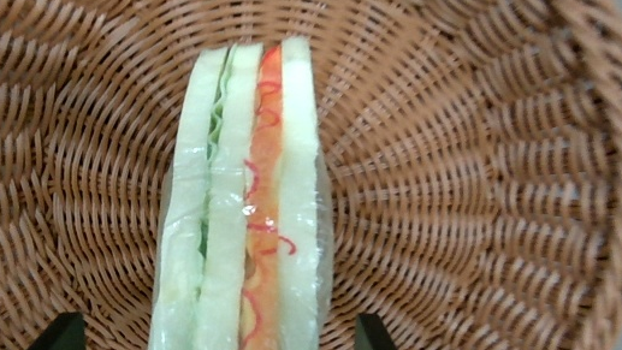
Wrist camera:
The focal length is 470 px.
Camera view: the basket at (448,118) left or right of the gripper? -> Right.
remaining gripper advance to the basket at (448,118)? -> 57 mm.
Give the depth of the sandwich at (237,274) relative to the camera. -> 138 mm.
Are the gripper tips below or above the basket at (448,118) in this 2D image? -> Below.
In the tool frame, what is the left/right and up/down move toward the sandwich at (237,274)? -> Right 6 mm / up 26 mm.
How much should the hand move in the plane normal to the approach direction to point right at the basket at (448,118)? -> Right 98 mm / up 68 mm.
